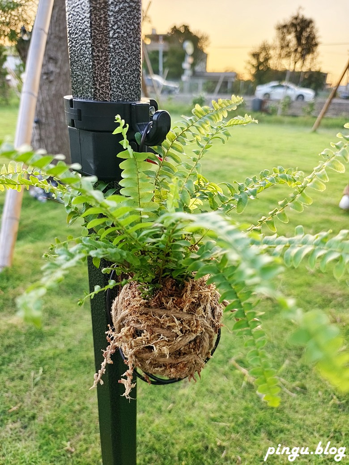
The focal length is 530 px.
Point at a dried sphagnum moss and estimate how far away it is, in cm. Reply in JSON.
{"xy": [164, 329], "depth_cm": 48.4}
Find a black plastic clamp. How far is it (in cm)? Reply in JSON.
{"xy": [101, 129], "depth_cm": 51.9}
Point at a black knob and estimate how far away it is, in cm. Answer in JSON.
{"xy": [159, 128], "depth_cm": 51.2}
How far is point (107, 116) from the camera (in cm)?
51.6
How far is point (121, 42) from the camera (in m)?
0.510
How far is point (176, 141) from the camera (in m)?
0.547
